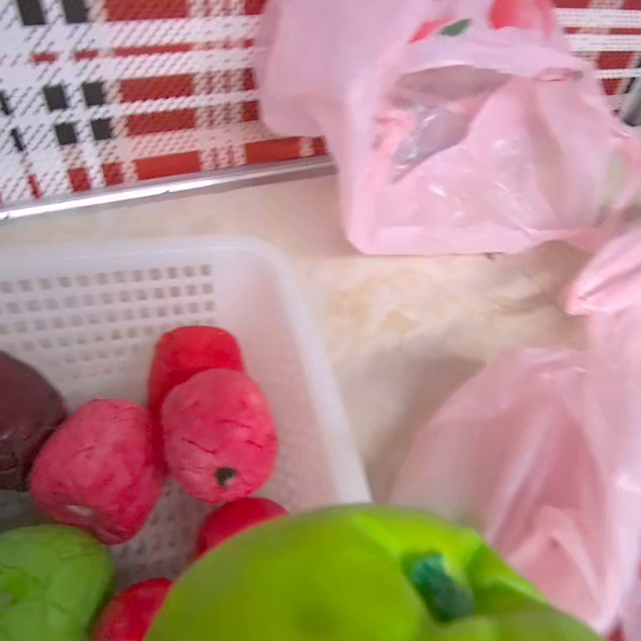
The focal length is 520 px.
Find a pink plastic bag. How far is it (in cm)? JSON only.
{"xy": [415, 59], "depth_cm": 36.5}
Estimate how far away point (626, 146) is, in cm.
51.4
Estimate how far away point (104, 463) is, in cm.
28.1
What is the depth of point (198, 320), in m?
0.36
